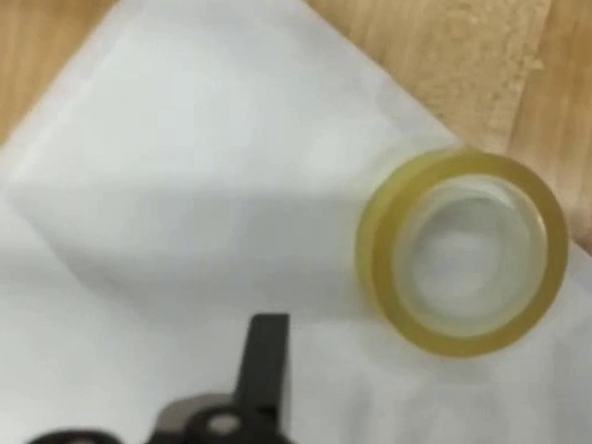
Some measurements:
### How far off is pixel column 475, row 348 from whoever took this picture? No need to be exact. Spell it out.
one hundred ninety-one millimetres

### How far back from the lens is pixel column 108, row 314? No need to be exact. Spell it out.
one hundred eighty-one millimetres

### Depth to pixel column 365, row 433, please. No need to be exact. Spell it out.
one hundred ninety-seven millimetres

### How far is pixel column 277, row 285 from me, looking through this camera? No need to be exact. Spell it out.
one hundred eighty-seven millimetres

### How far into the scene is pixel column 176, row 281, counting from the camera? No need to be exact. Spell it out.
one hundred eighty-three millimetres

### What's the distance to pixel column 327, row 0 from the camera position? No need to be exact. Spell it out.
one hundred seventy-nine millimetres

### distance camera pixel column 317, row 255
No need to be exact. Spell it out.
one hundred eighty-seven millimetres

### How long would a straight line from pixel column 108, row 314 to pixel column 327, row 0 be? No need to be exact. Spell it out.
eighty-two millimetres

